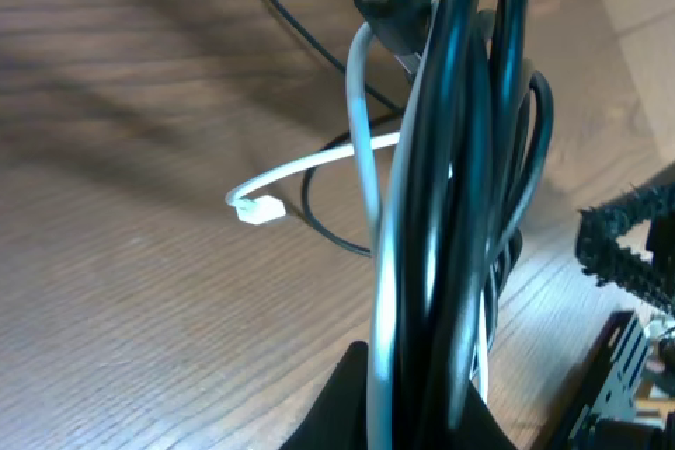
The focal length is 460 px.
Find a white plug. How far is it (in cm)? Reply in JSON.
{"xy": [260, 209], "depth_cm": 28.5}
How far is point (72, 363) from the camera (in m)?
0.21
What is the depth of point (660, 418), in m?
0.49
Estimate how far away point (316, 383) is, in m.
0.29
